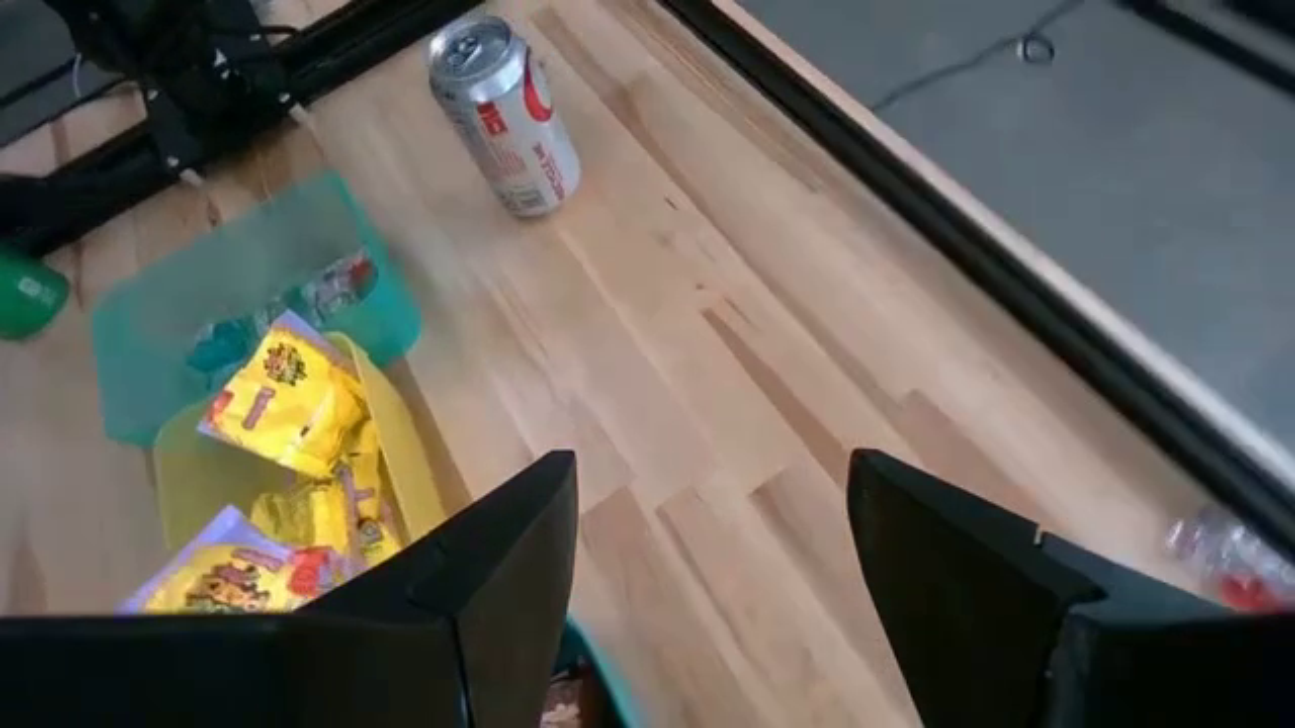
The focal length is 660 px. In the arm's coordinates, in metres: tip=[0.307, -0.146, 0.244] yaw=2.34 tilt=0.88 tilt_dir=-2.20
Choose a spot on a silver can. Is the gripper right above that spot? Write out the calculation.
Silver can: pixel (488, 73)
Where the gripper would land: (784, 639)
Error right in the image ≈ -0.137 m
Error up in the image ≈ 0.291 m
Image right, in the arm's axes = (cos(yaw), sin(yaw)) = (cos(2.34), sin(2.34)) = (-0.696, 0.718)
Image up, in the arm's axes = (-sin(yaw), cos(yaw)) = (-0.718, -0.696)
Move = error right × image right + error up × image up = -0.137 × (-0.696, 0.718) + 0.291 × (-0.718, -0.696) = (-0.114, -0.301) m
Goal = tip + move = (0.307, -0.146) + (-0.114, -0.301) = (0.193, -0.447) m
Distance to move = √((-0.114)² + (-0.301)²) = 0.322 m
Lined up (within 0.02 m)? 0.322 ≥ 0.02, so no
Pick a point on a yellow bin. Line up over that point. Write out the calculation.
Yellow bin: pixel (213, 476)
Where the gripper would land: (784, 639)
Error right in the image ≈ -0.324 m
Error up in the image ≈ 0.090 m
Image right, in the arm's axes = (cos(yaw), sin(yaw)) = (cos(2.34), sin(2.34)) = (-0.696, 0.718)
Image up, in the arm's axes = (-sin(yaw), cos(yaw)) = (-0.718, -0.696)
Move = error right × image right + error up × image up = -0.324 × (-0.696, 0.718) + 0.090 × (-0.718, -0.696) = (0.161, -0.295) m
Goal = tip + move = (0.307, -0.146) + (0.161, -0.295) = (0.468, -0.441) m
Distance to move = √(0.161² + (-0.295)²) = 0.336 m
Already lined up (within 0.02 m)? 0.336 ≥ 0.02, so no
